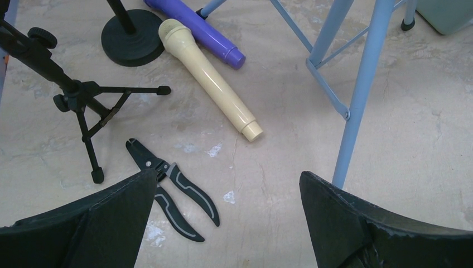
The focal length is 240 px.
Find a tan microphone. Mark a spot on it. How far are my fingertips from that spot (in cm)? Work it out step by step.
Where the fingertips would meet: pixel (227, 175), depth ~ 14.8 cm
Tan microphone: pixel (210, 77), depth ~ 35.4 cm
Forward = object depth - fingertip depth = 35.4 - 14.8 = 20.6 cm
Right of the fingertips ~ -3.6 cm
Down from the fingertips ~ -10.8 cm
Total distance = sqrt(forward**2 + right**2 + down**2) = sqrt(20.6**2 + (-3.6)**2 + (-10.8)**2) = 23.5 cm
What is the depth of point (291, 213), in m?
0.327
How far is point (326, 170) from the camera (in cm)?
34.6
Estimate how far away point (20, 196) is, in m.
0.332
